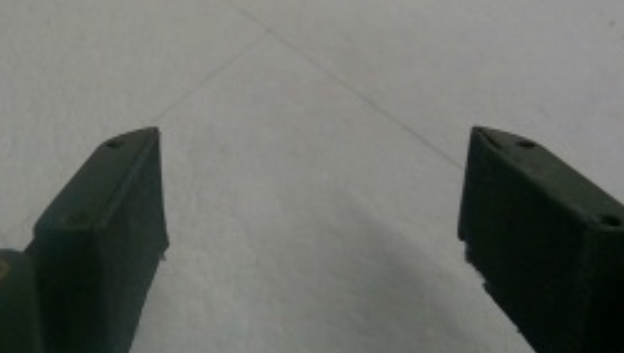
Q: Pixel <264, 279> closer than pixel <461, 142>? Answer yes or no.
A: yes
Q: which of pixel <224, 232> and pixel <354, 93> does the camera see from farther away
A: pixel <354, 93>
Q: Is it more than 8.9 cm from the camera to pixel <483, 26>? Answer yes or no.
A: yes
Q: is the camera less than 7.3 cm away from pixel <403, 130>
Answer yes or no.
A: no
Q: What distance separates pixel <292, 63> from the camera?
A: about 15.7 cm
